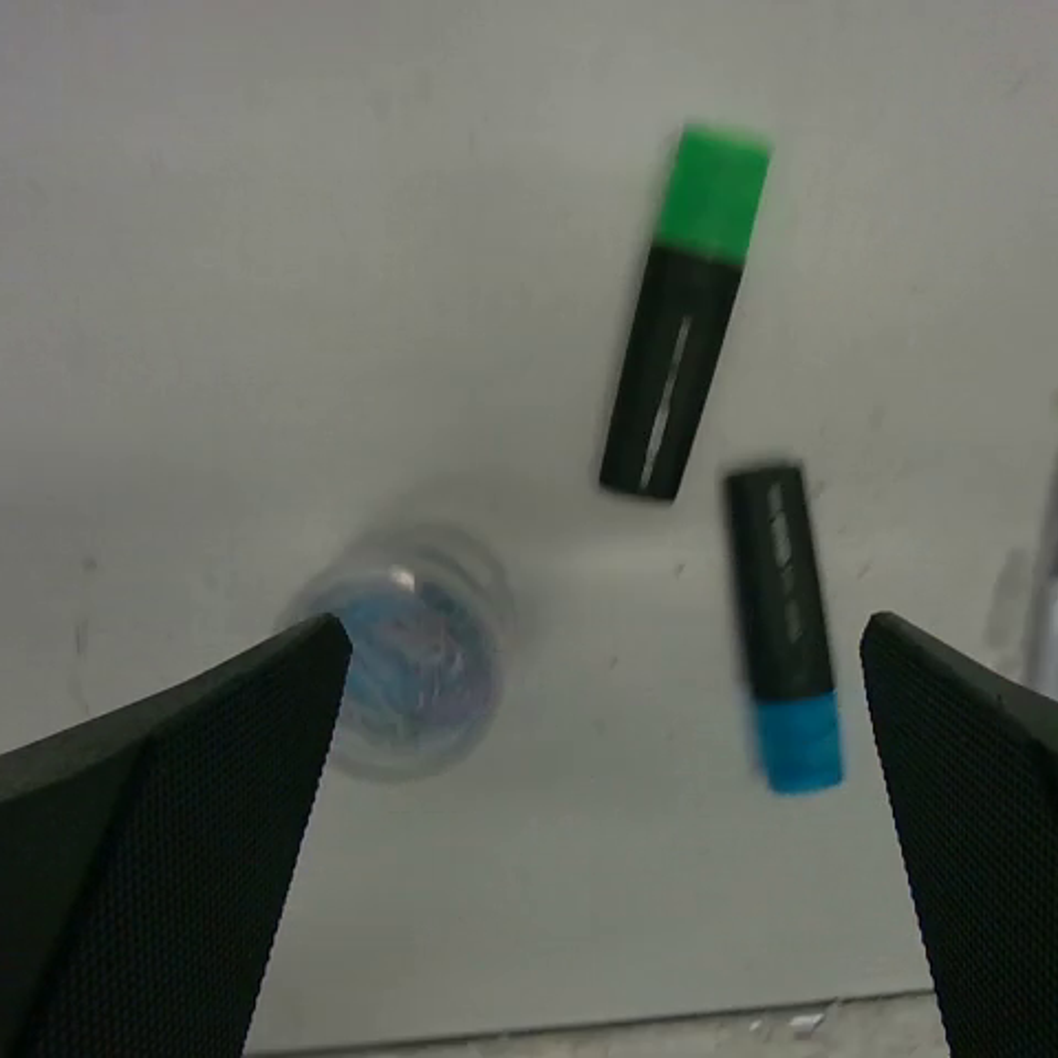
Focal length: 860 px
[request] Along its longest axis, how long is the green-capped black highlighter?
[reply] Roughly 4.1 inches.
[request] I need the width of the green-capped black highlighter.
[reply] Roughly 1.0 inches.
